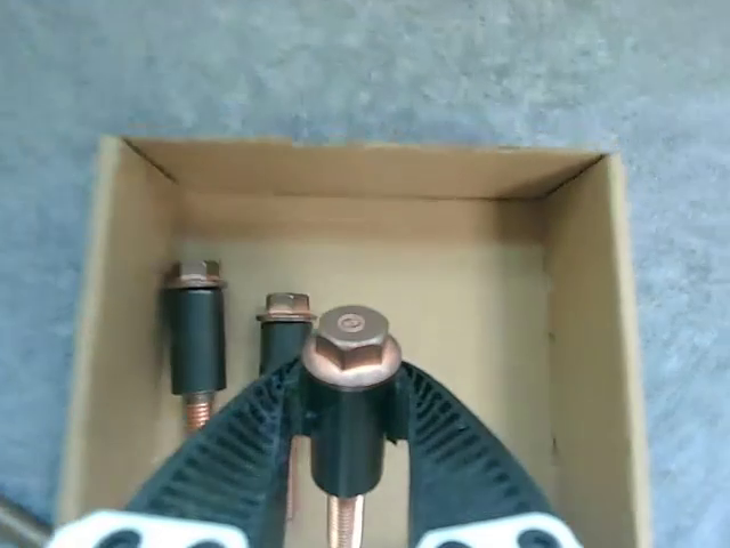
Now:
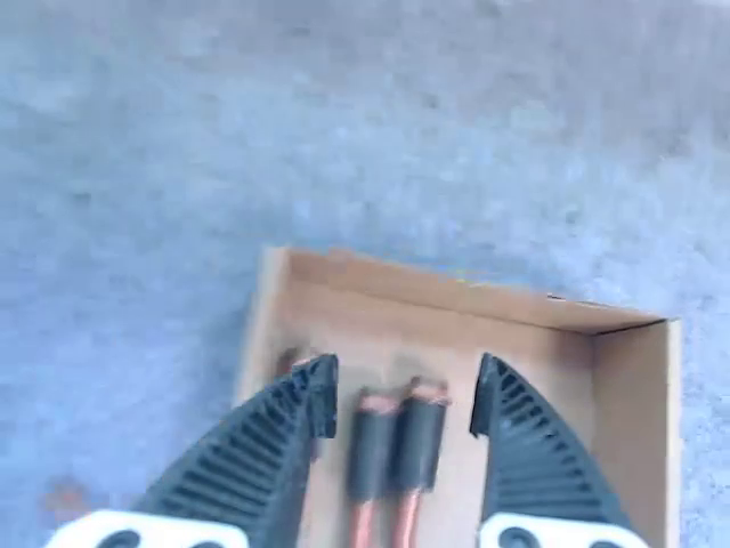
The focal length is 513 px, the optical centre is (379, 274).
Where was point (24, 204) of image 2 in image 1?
out of view
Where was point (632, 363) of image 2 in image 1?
[578, 218]
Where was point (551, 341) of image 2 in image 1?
[491, 215]
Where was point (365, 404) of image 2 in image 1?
[273, 313]
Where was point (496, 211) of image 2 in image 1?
[411, 74]
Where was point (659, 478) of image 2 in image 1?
[618, 341]
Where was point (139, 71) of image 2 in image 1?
out of view
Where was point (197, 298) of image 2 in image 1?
[67, 225]
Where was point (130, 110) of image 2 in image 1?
out of view
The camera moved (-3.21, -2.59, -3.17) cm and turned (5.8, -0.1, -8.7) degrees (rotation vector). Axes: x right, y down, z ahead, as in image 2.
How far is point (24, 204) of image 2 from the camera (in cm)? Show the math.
Same point in image 1: out of view, so can't triangulate
Depth by eye ≈ 22.1 cm
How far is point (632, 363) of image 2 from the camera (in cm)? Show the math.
Same point in image 1: (578, 218)
Lens distortion: small
Without the rotation = (578, 218) rotated by (-5.8, 0.1, 8.7) degrees = (581, 301)
Parallax in y = 301 − 363 = -62 px
Pixels from centre = 301 − 274 = 27 px
Depth = (focal length × move down − pixels from centre × move ahead) / parallax = (513 × (-2.59) − 27 × (-3.17)) / (-62) = (-1328.67 − (-85.59)) / (-62) = -1243.08 / (-62) = 20.0 cm
